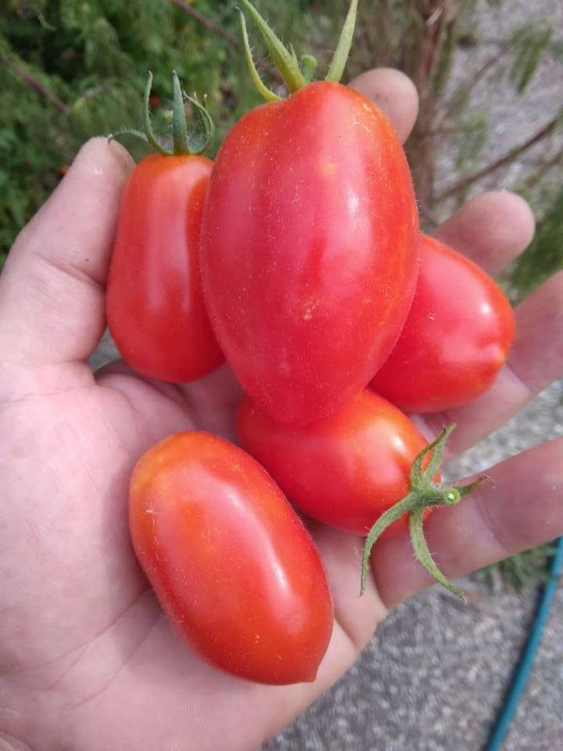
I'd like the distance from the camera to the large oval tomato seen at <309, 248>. 20.0 cm.
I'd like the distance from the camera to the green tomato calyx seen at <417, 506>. 21.6 cm.
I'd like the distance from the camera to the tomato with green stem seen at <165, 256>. 22.3 cm.
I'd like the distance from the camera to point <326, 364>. 20.7 cm.
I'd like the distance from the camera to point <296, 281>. 20.1 cm.
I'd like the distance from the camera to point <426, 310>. 23.2 cm.
